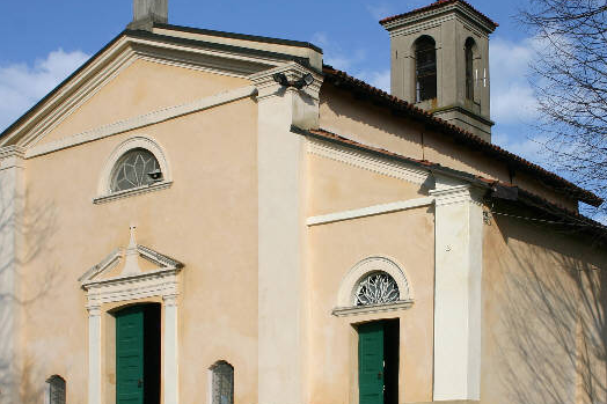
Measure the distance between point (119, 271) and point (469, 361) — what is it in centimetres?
689

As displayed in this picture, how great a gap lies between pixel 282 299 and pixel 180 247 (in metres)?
2.58

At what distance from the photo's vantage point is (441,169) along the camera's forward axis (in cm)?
1347

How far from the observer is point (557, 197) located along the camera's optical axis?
22.3 m

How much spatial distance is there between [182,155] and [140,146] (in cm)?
109

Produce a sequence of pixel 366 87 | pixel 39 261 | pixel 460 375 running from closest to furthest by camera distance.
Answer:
1. pixel 460 375
2. pixel 366 87
3. pixel 39 261

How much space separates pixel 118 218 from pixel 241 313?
3.44 metres

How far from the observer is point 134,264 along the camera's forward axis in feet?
56.9

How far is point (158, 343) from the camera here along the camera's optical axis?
61.3 ft

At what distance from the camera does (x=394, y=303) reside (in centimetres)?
1393

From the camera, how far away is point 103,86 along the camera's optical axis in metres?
18.8

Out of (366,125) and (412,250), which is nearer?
(412,250)

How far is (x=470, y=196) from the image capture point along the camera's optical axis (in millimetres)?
13393

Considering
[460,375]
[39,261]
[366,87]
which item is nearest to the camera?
[460,375]

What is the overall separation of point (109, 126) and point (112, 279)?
273cm

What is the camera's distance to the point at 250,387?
1523 centimetres

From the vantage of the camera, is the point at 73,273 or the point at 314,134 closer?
the point at 314,134

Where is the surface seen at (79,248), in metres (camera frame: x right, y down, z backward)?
(-3.90, 0.81, -18.44)

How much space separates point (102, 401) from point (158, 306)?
1.79 metres

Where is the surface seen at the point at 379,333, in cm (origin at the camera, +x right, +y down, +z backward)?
(104, 181, -1433)

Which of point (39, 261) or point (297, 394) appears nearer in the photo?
point (297, 394)

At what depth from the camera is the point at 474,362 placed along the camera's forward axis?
1321cm

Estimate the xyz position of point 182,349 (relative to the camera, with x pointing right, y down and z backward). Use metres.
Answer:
(-1.87, 2.28, -16.34)
